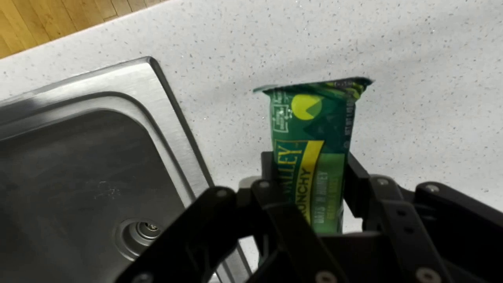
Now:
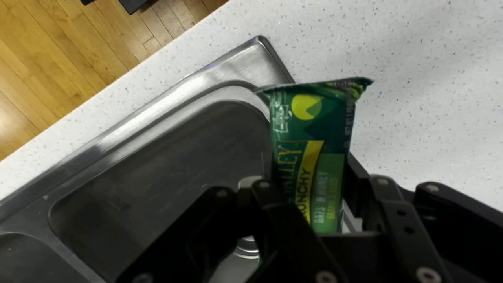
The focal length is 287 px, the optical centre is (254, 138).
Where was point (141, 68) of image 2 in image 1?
[23, 56]
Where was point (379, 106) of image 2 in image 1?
[257, 149]
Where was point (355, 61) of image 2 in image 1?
[239, 104]
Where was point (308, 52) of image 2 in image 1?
[196, 84]
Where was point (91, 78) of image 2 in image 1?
[40, 39]
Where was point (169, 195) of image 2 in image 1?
[63, 185]
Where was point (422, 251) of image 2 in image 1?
on the gripper
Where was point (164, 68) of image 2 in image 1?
[49, 63]
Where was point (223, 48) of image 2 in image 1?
[113, 59]
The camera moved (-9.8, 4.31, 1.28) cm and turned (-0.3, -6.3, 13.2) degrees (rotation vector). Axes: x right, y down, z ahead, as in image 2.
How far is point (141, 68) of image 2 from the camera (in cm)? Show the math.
Match in image 1: (23, 56)
Lens distortion: small
Corrected for the turn = (23, 56) rotated by (0.3, 6.3, -13.2) degrees = (59, 108)
Parallax in x = 59 - 141 = -82 px
Pixels from centre = 59 - 254 = -195 px
Depth = (focal length * move right - pixels from centre * move ahead) / parallax = (287 * (-9.8) - (-195) * 1.28) / (-82) = (-2812.6 - (-249.6)) / (-82) = -2563 / (-82) = 31.3 cm
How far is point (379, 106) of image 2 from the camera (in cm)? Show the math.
Match in image 1: (257, 149)
Lens distortion: small
Corrected for the turn = (257, 149) rotated by (0.3, 6.3, -13.2) degrees = (291, 143)
Parallax in x = 291 - 379 = -88 px
Pixels from centre = 291 - 254 = 37 px
Depth = (focal length * move right - pixels from centre * move ahead) / parallax = (287 * (-9.8) - 37 * 1.28) / (-88) = (-2812.6 - 47.36) / (-88) = -2859.96 / (-88) = 32.5 cm
